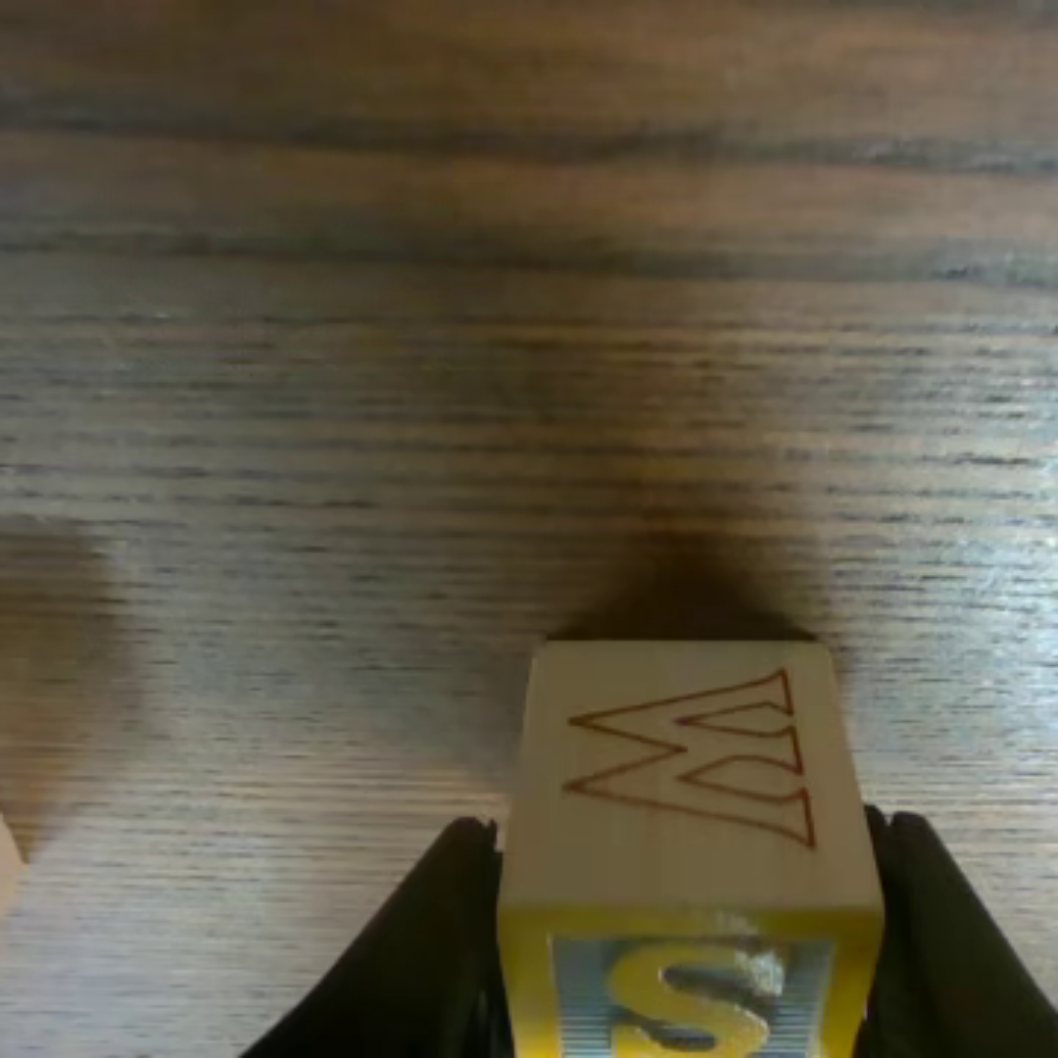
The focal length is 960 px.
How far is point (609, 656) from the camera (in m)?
0.092
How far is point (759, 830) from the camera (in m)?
0.075
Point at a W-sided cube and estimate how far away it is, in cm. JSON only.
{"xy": [689, 906], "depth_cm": 6.9}
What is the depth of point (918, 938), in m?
0.066
